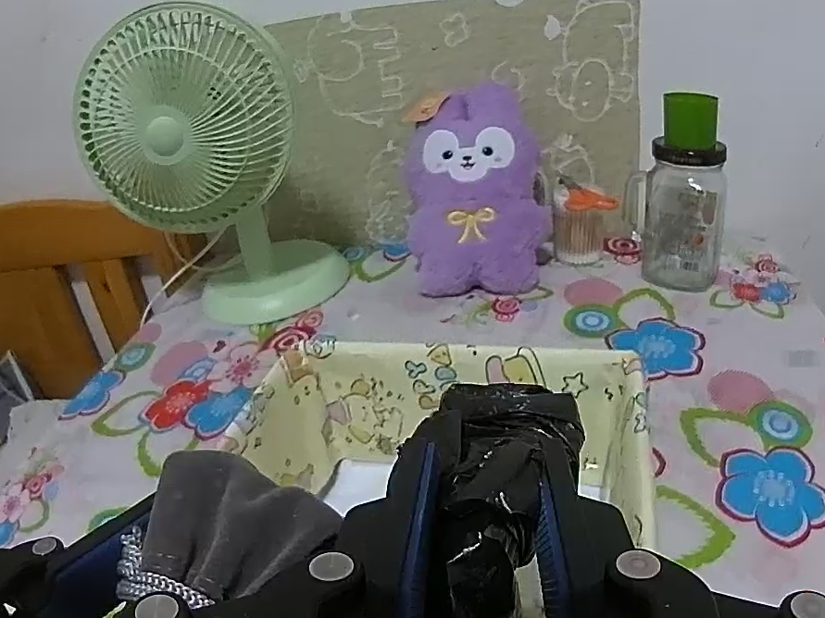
Question: Pushing a blind up over this picture from the bottom, which disappears first: the green desk fan or the purple plush toy?
Answer: the purple plush toy

Question: Ranking the objects by how close they appear to the image's bottom edge, closest first, does the green desk fan rank above the purple plush toy?
Answer: no

Question: Which way do you tap the green lid, left or right in this view, to close the gap between it and the purple plush toy?
Answer: left

Question: If I nudge the purple plush toy away from the green desk fan, which way does it travel in the photo, left or right?
Answer: right

Question: A lid slides in horizontally and hides the green desk fan only after hiding the green lid. From which side of the image does it enter: left or right?
Answer: right

